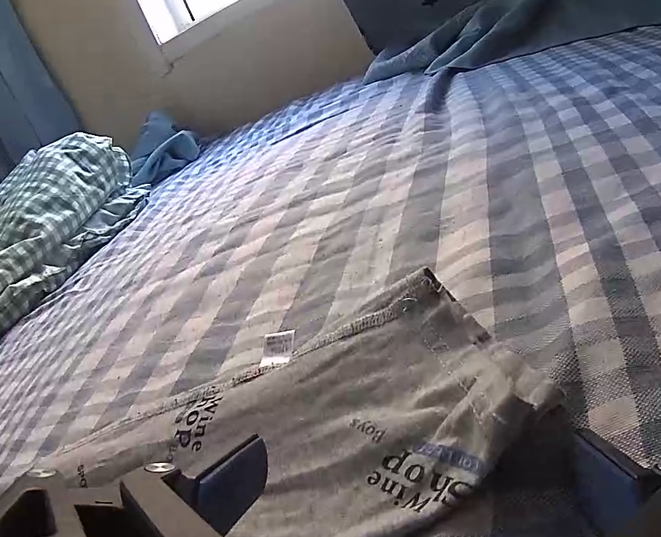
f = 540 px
Depth estimate for the grey printed pants at (336, 426), please. (Unit: centimetres) No need to be exact. Say it as you would aloud.
Answer: seventeen centimetres
Measure the straight-line distance from the point at (387, 81) to the grey printed pants at (336, 426). (Unit: centimetres) No need to be exact. Say it as you would aloud.
Answer: eighty-two centimetres
Check if the point at (265, 220) is closer to camera than the point at (49, 286). Reply YES or NO.
Answer: YES
Find the distance between the point at (282, 141) and the camera. (Unit: centimetres) No need to be exact. Say it as you would aloud.
Answer: eighty-four centimetres
how far away is the point at (282, 141) from the point at (265, 220)
(Unit: centimetres) No need to be exact. Say it as you would aloud.
Answer: thirty-nine centimetres
Is the point at (29, 342) set back farther from the camera than the point at (492, 508)? Reply YES or NO.
Answer: YES
I need to know: is the point at (136, 45) over 50 centimetres from the camera? Reply YES or NO.
Answer: YES
Not the pixel distance, the real one: how far is the point at (492, 508) from the point at (49, 286) (centimetres)? No need to be exact. Say it as you would aloud.
Answer: seventy-eight centimetres
